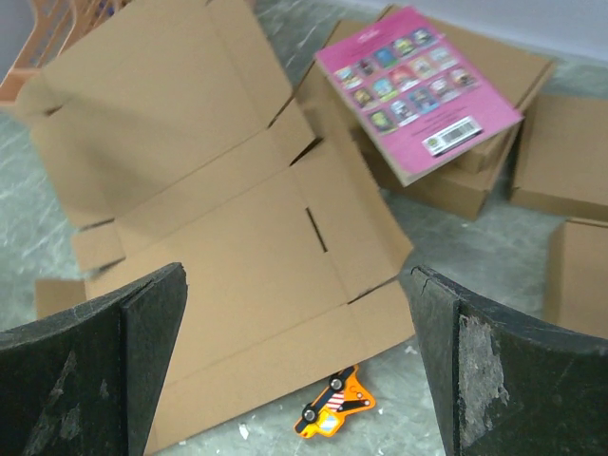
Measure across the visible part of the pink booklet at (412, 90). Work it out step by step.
Actual size ≈ 13.3 cm
Endpoints: (362, 126), (463, 55)
Apparent size = √((463 − 362)² + (126 − 55)²) = 123 px
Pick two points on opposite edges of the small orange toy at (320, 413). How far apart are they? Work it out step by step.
Actual size ≈ 7.7 cm
Endpoints: (296, 431), (361, 385)
Apparent size = √((361 − 296)² + (431 − 385)²) = 80 px
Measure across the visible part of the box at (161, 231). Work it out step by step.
Actual size ≈ 41.1 cm
Endpoints: (37, 302), (332, 135)
Apparent size = √((332 − 37)² + (302 − 135)²) = 339 px
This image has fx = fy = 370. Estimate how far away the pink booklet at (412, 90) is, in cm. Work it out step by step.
Distance from the camera = focal length × actual size ÷ apparent size = 370 × 13.3 ÷ 123 = 40.0 cm
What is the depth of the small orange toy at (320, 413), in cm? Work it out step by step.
Distance from the camera = focal length × actual size ÷ apparent size = 370 × 7.7 ÷ 80 = 35.6 cm
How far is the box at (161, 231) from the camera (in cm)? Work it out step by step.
Distance from the camera = focal length × actual size ÷ apparent size = 370 × 41.1 ÷ 339 = 44.9 cm
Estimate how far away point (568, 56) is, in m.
0.483
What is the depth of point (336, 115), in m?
0.443
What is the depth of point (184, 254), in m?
0.473
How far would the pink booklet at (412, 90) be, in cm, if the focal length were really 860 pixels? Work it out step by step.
Distance from the camera = focal length × actual size ÷ apparent size = 860 × 13.3 ÷ 123 = 93.0 cm
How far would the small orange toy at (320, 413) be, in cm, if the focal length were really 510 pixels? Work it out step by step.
Distance from the camera = focal length × actual size ÷ apparent size = 510 × 7.7 ÷ 80 = 49.1 cm
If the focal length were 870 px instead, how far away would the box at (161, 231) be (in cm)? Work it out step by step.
Distance from the camera = focal length × actual size ÷ apparent size = 870 × 41.1 ÷ 339 = 105.5 cm
